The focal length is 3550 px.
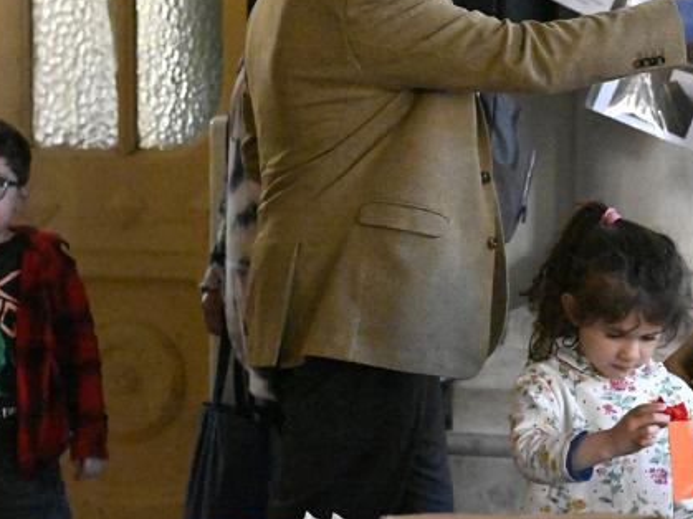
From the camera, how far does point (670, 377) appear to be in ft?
16.8

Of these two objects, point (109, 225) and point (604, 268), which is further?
point (109, 225)

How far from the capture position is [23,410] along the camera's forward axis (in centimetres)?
677

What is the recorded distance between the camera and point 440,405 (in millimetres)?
5832

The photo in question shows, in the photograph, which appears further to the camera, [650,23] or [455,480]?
[455,480]

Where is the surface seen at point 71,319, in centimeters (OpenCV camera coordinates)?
(-53, 12, 688)

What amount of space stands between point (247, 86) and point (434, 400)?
81cm

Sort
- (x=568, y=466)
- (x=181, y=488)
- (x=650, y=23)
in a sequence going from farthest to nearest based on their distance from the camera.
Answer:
1. (x=181, y=488)
2. (x=650, y=23)
3. (x=568, y=466)

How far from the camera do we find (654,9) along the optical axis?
561 cm

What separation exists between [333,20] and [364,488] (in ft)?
2.50

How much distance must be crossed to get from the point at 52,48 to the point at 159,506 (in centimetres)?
113

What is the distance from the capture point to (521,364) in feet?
23.7

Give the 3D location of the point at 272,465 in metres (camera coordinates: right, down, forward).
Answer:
(-0.14, 0.38, 6.59)

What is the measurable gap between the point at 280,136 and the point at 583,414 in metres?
1.04

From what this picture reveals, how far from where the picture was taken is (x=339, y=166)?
18.6ft

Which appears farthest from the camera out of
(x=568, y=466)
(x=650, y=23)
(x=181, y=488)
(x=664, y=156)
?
(x=181, y=488)

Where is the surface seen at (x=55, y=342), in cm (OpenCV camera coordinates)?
(-56, 16, 686)

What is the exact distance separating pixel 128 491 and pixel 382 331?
2832 millimetres

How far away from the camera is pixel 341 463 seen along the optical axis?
573cm

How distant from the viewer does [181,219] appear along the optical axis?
830 centimetres

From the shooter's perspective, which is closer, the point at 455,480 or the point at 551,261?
the point at 551,261

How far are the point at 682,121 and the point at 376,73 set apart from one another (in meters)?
1.51

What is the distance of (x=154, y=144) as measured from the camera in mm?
8404
